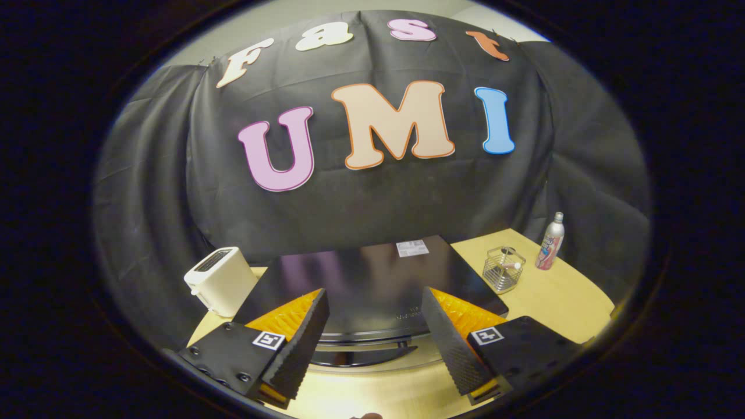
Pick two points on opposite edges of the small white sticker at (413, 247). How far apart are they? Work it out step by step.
True size: about 4.7 cm
Edges: (397, 250), (426, 246)
Size in the image = sqrt((426 - 397)^2 + (250 - 246)^2) = 29 px
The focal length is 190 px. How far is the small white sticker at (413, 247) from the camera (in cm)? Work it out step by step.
Distance from the camera = focal length * true size / size in the image = 190 * 4.7 / 29 = 30.8 cm
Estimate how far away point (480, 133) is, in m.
0.526
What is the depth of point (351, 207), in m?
0.605
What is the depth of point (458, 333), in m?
0.072
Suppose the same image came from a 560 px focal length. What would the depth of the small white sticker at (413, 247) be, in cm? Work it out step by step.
Distance from the camera = focal length * true size / size in the image = 560 * 4.7 / 29 = 90.8 cm
